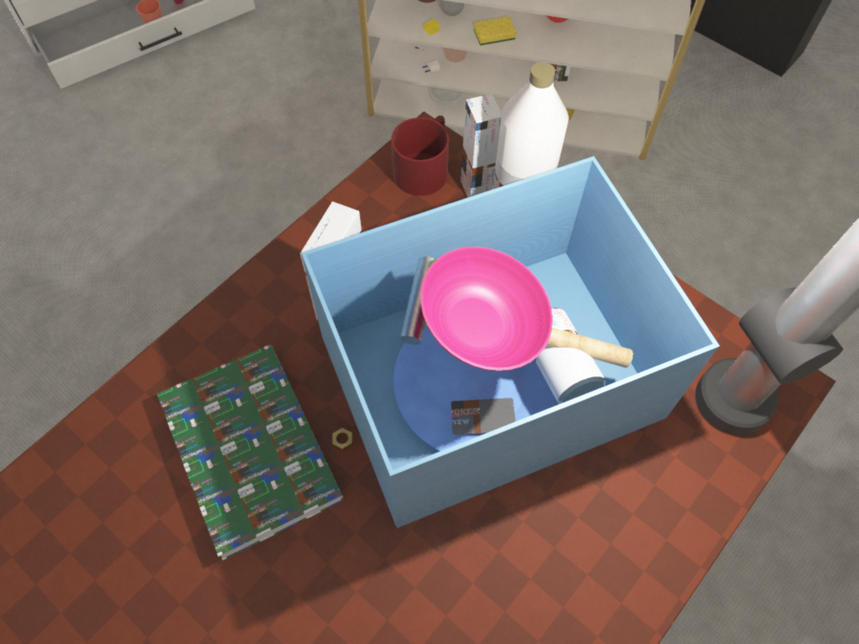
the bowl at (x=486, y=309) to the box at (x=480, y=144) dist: 294 mm
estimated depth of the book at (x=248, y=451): 1021 mm
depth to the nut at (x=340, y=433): 1049 mm
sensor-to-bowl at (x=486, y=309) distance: 966 mm
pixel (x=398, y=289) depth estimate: 1094 mm
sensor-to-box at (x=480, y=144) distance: 1132 mm
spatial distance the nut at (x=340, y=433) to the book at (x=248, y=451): 122 mm
